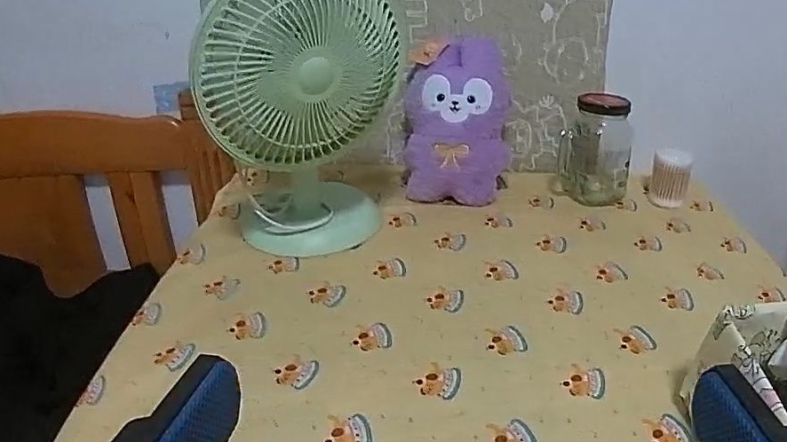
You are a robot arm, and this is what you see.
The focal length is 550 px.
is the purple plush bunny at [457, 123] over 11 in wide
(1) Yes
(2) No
2
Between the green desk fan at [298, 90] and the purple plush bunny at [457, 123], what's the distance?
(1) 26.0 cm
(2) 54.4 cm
1
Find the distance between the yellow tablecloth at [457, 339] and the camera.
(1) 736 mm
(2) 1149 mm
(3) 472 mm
3
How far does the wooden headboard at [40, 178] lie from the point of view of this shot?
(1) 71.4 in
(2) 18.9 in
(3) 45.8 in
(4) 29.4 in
4
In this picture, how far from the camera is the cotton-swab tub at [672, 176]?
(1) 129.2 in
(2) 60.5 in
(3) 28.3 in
3
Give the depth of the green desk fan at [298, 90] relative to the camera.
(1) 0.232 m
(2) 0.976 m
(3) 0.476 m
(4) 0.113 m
3
